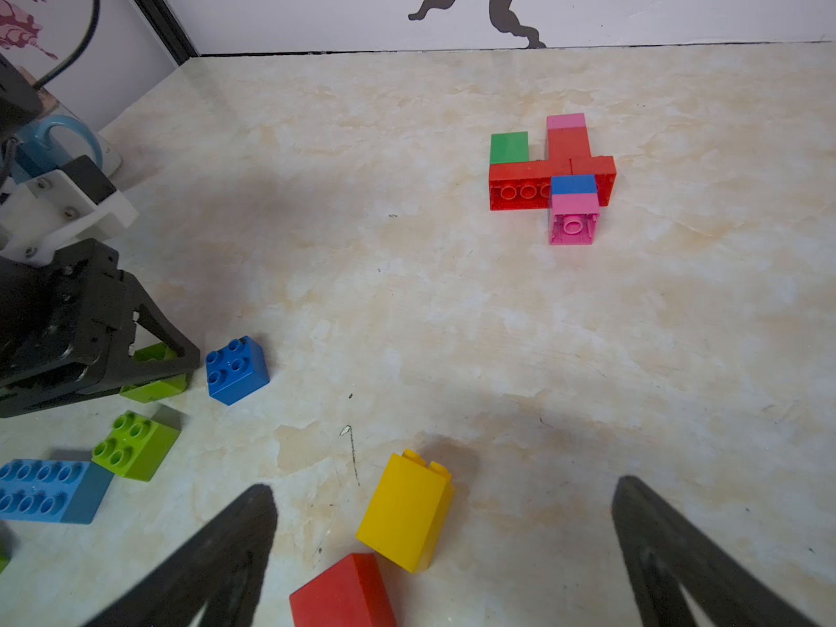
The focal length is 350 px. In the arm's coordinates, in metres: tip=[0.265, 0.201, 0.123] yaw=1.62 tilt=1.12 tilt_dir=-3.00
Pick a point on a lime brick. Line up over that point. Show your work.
Lime brick: at (135, 449)
Spot straight below the gripper: (484, 542)
Offset right in the picture ≈ -0.217 m
Offset up in the picture ≈ 0.046 m
Picture right, in the arm's axes = (cos(yaw), sin(yaw)) = (cos(1.62), sin(1.62)) = (-0.049, 0.999)
Picture up, in the arm's axes = (-sin(yaw), cos(yaw)) = (-0.999, -0.049)
Move = offset right × picture right + offset up × picture up = -0.217 × (-0.049, 0.999) + 0.046 × (-0.999, -0.049) = (-0.035, -0.219) m
Goal = tip + move = (0.265, 0.201) + (-0.035, -0.219) = (0.230, -0.018) m
Length of the move = √((-0.035)² + (-0.219)²) = 0.222 m
Lined up to begin with (within 0.02 m)? 0.222 ≥ 0.02, so no
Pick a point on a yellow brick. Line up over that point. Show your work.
Yellow brick: at (406, 512)
Spot straight below the gripper: (484, 542)
Offset right in the picture ≈ -0.034 m
Offset up in the picture ≈ 0.009 m
Picture right, in the arm's axes = (cos(yaw), sin(yaw)) = (cos(1.62), sin(1.62)) = (-0.049, 0.999)
Picture up, in the arm's axes = (-sin(yaw), cos(yaw)) = (-0.999, -0.049)
Move = offset right × picture right + offset up × picture up = -0.034 × (-0.049, 0.999) + 0.009 × (-0.999, -0.049) = (-0.007, -0.034) m
Goal = tip + move = (0.265, 0.201) + (-0.007, -0.034) = (0.258, 0.167) m
Length of the move = √((-0.007)² + (-0.034)²) = 0.035 m
Lined up to begin with (within 0.02 m)? 0.035 ≥ 0.02, so no
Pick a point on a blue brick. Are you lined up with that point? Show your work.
Blue brick: at (41, 490)
Spot straight below the gripper: (484, 542)
Offset right in the picture ≈ -0.274 m
Offset up in the picture ≈ 0.026 m
Picture right, in the arm's axes = (cos(yaw), sin(yaw)) = (cos(1.62), sin(1.62)) = (-0.049, 0.999)
Picture up, in the arm's axes = (-sin(yaw), cos(yaw)) = (-0.999, -0.049)
Move = offset right × picture right + offset up × picture up = -0.274 × (-0.049, 0.999) + 0.026 × (-0.999, -0.049) = (-0.013, -0.275) m
Goal = tip + move = (0.265, 0.201) + (-0.013, -0.275) = (0.252, -0.074) m
Length of the move = √((-0.013)² + (-0.275)²) = 0.275 m
Lined up (within 0.02 m)? 0.275 ≥ 0.02, so no
